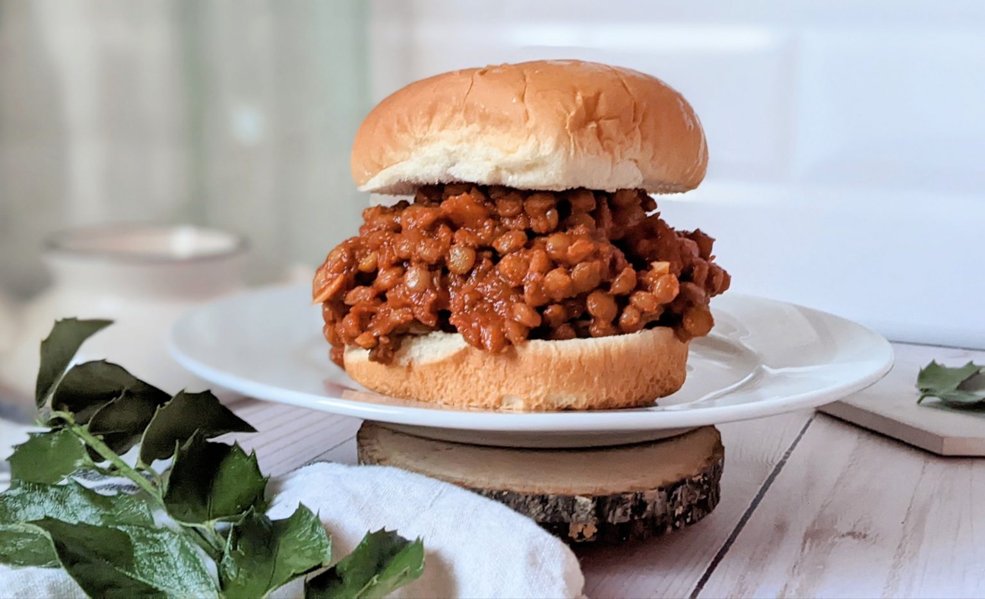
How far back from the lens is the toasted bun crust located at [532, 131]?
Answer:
About 42.6 centimetres.
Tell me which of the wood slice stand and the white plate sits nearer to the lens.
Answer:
The wood slice stand.
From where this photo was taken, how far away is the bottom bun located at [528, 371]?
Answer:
About 42.8 centimetres.
